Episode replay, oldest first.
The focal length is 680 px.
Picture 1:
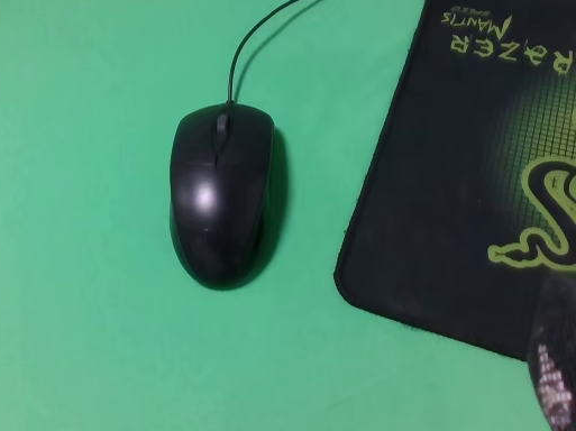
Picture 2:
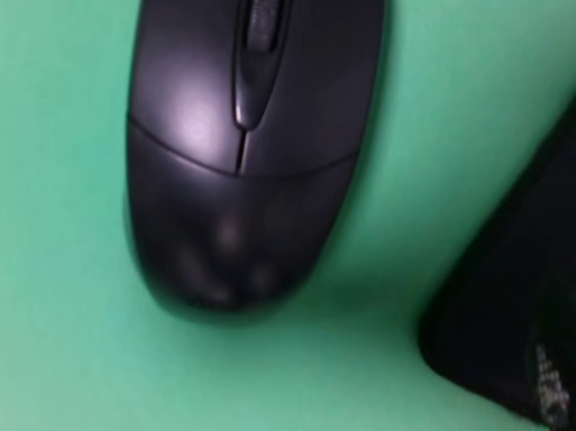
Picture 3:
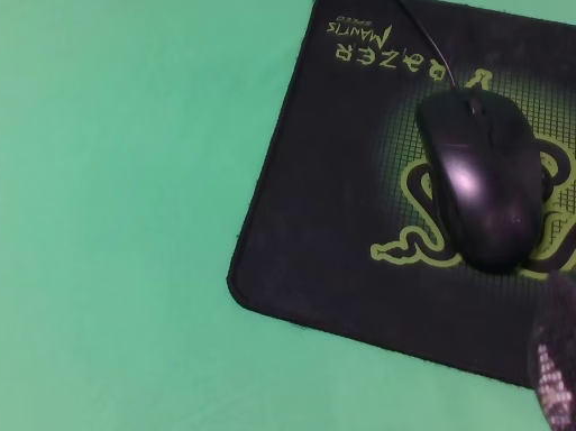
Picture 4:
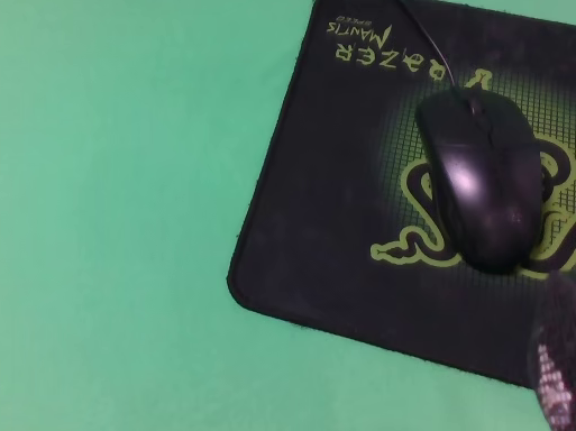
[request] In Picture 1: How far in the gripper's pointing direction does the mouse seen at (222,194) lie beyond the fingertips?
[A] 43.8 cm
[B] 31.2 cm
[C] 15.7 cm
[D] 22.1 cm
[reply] D
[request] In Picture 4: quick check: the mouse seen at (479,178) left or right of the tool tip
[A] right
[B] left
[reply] A
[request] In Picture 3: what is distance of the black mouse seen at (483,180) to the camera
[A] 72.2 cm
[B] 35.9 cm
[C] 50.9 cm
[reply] B
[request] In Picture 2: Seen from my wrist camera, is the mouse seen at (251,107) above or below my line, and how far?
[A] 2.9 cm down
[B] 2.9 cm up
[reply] B
